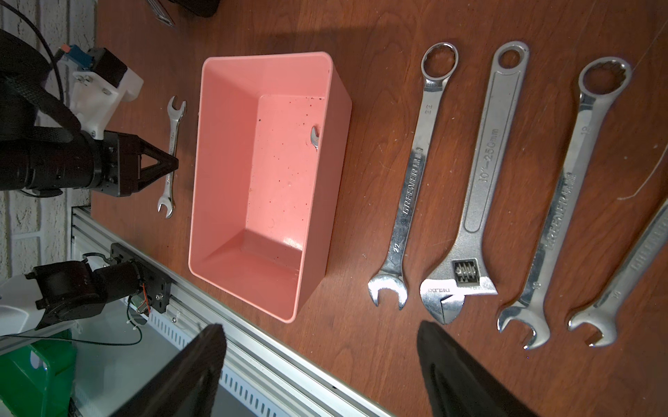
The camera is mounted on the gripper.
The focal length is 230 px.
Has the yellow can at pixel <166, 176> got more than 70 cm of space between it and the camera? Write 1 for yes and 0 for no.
I'd need a view that shows the yellow can, and this one doesn't.
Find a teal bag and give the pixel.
There isn't a teal bag in this view.
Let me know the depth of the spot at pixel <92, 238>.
around 56.5 cm
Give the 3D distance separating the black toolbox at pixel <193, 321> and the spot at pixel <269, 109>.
I can't spot any black toolbox.
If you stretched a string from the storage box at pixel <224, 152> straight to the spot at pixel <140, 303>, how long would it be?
around 41.5 cm
